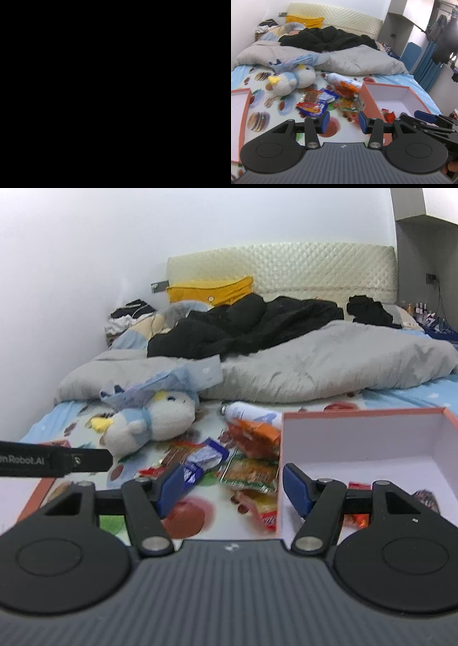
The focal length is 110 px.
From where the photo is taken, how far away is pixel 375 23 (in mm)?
1765

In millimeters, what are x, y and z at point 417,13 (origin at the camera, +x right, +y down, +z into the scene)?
(1388, -1428, 1244)

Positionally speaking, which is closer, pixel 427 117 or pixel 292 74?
pixel 427 117

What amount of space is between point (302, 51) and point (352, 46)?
459mm

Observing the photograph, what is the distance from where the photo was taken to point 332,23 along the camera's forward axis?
5.373 ft

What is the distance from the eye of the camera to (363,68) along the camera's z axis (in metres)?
0.720

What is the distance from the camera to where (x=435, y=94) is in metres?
1.811

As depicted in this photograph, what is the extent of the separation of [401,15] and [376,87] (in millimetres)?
1777

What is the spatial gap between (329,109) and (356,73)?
1.141 ft

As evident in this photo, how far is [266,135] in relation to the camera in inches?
2.25

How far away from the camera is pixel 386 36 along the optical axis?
1.992 metres

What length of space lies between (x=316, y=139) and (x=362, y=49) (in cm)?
95.9

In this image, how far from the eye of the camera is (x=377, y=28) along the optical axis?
1844mm

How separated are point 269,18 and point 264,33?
1.732 ft

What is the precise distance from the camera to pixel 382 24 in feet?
5.908

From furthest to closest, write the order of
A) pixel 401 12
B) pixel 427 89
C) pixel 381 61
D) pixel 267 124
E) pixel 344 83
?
pixel 427 89 > pixel 401 12 > pixel 381 61 > pixel 344 83 > pixel 267 124

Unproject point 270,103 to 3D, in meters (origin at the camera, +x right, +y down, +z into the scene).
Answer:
(-0.323, 0.064, 0.384)

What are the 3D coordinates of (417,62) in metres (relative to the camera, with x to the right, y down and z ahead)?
(1.786, -0.651, 2.085)

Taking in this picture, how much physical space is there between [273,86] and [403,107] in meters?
0.721

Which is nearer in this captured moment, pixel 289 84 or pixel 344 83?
pixel 289 84

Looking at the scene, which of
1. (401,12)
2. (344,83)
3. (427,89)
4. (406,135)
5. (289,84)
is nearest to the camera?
(406,135)

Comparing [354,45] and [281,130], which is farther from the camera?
[354,45]

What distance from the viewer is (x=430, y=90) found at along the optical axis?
1957 millimetres
